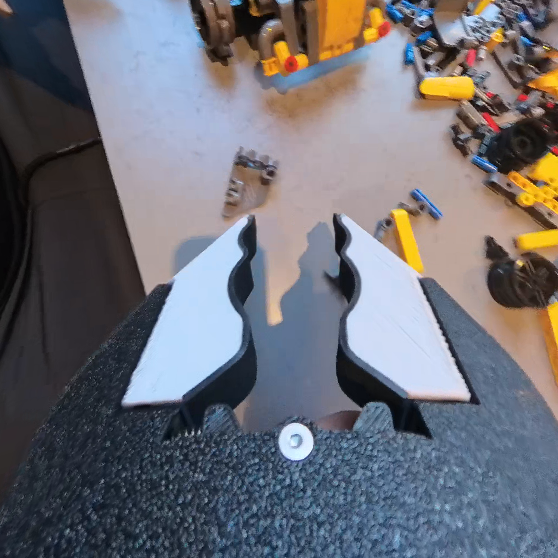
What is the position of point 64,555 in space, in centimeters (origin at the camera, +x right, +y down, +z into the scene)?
(-2.8, 3.6, 4.6)

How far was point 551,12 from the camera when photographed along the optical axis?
17.8 cm

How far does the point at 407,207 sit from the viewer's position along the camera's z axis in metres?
0.174

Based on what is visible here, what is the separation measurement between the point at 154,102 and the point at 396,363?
0.193 meters

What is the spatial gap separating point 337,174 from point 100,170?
0.673 ft

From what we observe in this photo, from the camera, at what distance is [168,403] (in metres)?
0.066

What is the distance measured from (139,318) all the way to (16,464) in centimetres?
22.6

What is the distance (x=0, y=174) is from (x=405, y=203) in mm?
316

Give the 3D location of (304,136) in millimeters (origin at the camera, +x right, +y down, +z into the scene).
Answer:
(17, -91, 180)

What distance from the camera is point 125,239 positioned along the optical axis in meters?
0.254

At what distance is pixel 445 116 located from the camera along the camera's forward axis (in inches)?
7.42

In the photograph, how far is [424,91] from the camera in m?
0.180

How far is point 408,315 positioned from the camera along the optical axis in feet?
0.266

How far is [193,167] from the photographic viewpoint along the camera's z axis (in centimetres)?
17.3

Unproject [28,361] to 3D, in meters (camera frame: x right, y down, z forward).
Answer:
(-0.175, 0.055, 0.232)

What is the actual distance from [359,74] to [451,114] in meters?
0.069

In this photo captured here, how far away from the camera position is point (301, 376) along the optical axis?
166 millimetres

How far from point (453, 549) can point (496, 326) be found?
172mm
